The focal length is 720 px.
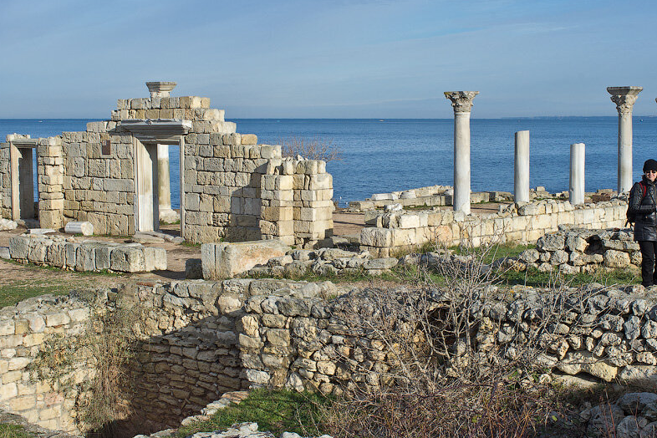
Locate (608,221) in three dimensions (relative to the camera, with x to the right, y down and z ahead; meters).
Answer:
(6.91, 0.05, 17.70)

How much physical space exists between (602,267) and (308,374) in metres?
5.18

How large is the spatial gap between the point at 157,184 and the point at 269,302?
11.2 metres

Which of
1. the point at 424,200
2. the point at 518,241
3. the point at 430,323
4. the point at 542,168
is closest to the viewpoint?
the point at 430,323

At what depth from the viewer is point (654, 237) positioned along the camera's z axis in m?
8.71

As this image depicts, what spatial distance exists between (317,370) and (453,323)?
1.67 metres

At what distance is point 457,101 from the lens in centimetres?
1845

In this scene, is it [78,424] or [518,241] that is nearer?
[78,424]

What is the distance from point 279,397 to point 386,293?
1.73 m

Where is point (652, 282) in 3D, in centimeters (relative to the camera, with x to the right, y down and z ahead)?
(399, 78, 881)

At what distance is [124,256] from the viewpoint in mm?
12975

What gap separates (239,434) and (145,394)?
16.3 feet

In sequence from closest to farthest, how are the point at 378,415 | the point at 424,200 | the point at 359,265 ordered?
the point at 378,415, the point at 359,265, the point at 424,200

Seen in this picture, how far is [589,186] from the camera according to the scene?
5076cm

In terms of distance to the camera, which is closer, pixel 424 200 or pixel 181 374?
pixel 181 374

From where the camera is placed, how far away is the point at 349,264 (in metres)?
11.5

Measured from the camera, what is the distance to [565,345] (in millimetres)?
6949

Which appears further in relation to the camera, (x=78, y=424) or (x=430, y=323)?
(x=78, y=424)

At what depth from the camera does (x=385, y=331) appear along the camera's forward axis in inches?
291

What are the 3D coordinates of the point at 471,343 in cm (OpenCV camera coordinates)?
(148, 128, 743)

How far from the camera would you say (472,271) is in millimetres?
7465

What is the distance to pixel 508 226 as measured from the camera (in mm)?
14691

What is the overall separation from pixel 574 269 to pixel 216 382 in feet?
18.0
